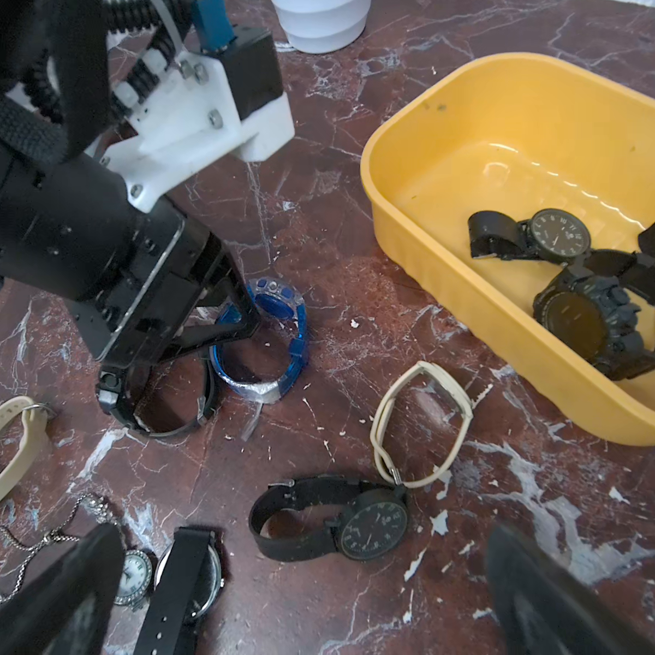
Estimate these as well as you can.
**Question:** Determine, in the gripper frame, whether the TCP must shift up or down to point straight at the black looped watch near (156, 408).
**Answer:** Down

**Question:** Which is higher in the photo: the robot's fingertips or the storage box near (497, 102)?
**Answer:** The storage box near (497, 102)

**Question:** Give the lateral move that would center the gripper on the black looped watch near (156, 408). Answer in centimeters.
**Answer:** Left: 10.5 cm

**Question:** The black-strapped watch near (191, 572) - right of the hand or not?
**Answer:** No

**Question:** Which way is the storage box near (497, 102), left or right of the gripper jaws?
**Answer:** Right

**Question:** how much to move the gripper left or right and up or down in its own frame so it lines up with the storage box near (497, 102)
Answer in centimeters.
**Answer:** Right: 15.0 cm and up: 10.8 cm

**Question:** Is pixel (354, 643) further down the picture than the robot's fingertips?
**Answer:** Yes

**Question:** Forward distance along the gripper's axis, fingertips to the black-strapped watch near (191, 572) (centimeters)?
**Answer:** ~6.2 cm

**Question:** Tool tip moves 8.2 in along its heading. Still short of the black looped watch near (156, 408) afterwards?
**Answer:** No

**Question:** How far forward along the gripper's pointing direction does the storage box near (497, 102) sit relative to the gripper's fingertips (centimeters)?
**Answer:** ~26.6 cm

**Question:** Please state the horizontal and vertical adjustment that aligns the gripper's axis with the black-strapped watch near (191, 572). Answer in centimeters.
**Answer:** Left: 6.0 cm and down: 11.2 cm

